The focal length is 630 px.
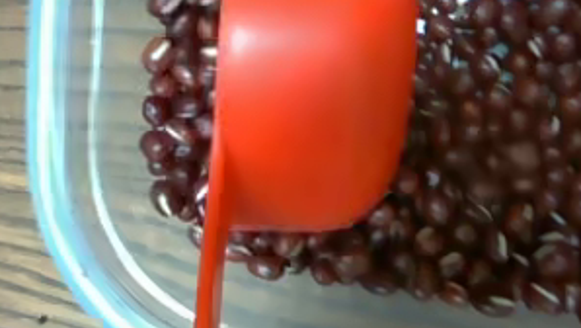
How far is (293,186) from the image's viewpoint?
98 millimetres

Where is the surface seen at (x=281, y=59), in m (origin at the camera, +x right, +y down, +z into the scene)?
(-0.001, -0.015, 0.090)

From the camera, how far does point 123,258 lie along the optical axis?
0.602ft

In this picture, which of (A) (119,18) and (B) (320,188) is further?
(A) (119,18)

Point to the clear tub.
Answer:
(63, 112)

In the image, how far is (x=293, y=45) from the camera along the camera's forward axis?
91 millimetres

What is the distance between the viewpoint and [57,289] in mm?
189

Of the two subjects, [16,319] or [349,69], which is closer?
[349,69]

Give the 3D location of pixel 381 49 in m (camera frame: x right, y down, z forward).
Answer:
(0.013, -0.017, 0.094)

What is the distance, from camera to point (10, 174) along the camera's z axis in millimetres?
188

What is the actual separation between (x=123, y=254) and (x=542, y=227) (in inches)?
4.44

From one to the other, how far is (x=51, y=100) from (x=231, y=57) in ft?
0.116

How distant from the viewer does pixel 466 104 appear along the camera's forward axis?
0.138 meters

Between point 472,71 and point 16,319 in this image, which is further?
point 16,319

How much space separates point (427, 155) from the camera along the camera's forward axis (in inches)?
5.46

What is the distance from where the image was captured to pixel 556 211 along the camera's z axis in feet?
0.438

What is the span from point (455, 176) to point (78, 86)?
0.079 metres

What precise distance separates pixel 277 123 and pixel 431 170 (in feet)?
0.184
